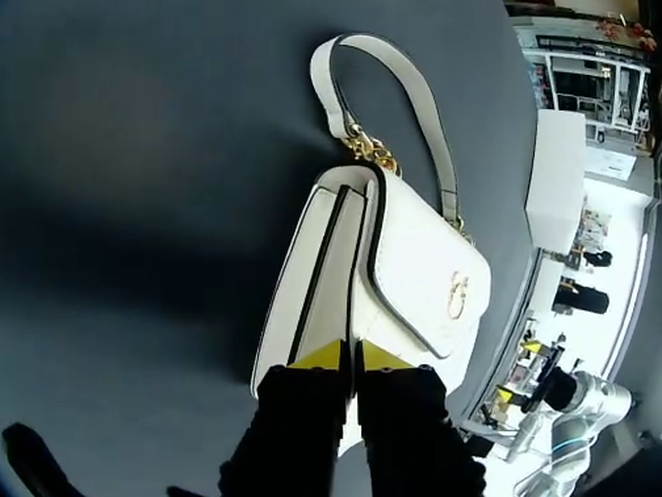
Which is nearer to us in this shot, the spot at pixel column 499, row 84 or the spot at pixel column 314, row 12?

The spot at pixel column 314, row 12.

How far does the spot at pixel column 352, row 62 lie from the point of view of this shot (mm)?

Roughly 144 millimeters.

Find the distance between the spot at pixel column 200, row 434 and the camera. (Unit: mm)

Roughly 138 millimeters.

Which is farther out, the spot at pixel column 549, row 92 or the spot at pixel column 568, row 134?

The spot at pixel column 549, row 92.

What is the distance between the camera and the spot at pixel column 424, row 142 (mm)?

Roughly 210 millimeters.

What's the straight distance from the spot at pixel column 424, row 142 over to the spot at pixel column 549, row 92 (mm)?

Roughly 4216 millimeters.

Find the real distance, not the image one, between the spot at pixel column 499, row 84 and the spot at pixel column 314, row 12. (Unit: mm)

Roughly 348 millimeters.

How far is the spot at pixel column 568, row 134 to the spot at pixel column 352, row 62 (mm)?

Roughly 712 millimeters.

